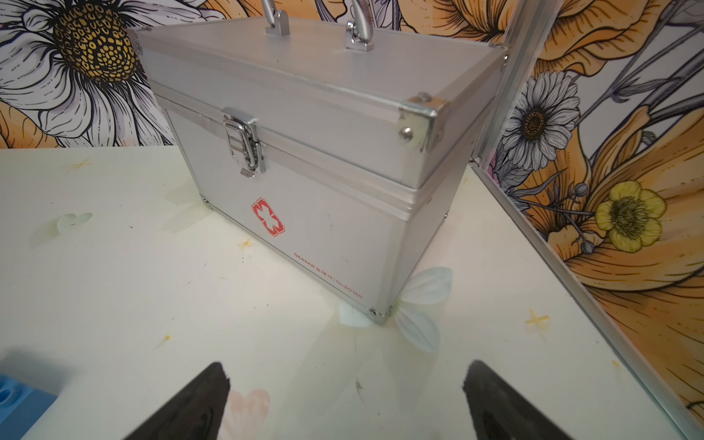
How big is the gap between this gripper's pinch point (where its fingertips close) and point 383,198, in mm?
78

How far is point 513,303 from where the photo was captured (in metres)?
0.228

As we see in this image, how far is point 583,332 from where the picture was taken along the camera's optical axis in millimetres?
212

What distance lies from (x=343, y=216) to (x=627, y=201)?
0.296 m

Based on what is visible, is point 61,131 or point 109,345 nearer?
point 109,345

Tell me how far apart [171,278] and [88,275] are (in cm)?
8.0

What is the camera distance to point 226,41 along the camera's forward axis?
0.169 m

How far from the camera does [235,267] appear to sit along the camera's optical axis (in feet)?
0.804

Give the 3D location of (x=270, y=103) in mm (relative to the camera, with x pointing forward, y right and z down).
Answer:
(144, -44, -69)

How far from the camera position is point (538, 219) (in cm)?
32.9

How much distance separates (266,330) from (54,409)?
0.461 feet

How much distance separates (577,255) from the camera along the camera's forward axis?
27.9 cm

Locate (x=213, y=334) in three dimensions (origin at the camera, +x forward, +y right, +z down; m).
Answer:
(0.201, -0.108, 0.079)

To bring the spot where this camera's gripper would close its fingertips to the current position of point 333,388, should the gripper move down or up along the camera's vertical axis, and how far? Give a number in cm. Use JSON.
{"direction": "down", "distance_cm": 5.5}

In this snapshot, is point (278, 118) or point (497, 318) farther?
point (497, 318)

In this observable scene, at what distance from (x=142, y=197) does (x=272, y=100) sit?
281mm

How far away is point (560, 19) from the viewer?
30.7 cm

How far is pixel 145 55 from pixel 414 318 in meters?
0.300

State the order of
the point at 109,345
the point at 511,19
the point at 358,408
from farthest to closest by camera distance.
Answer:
the point at 511,19, the point at 109,345, the point at 358,408

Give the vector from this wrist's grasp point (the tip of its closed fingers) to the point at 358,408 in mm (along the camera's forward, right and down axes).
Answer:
(74, 8, 63)

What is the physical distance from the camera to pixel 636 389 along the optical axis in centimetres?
18.1

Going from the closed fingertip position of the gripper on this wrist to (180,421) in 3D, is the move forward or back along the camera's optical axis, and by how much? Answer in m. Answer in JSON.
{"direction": "back", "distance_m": 0.027}

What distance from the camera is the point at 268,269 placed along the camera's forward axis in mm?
244

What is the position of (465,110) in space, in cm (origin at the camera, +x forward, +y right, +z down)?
(13.1, 6.4, -5.9)

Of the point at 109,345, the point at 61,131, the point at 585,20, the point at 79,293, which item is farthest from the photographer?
the point at 61,131

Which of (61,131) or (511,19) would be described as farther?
(61,131)

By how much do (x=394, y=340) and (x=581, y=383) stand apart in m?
0.139
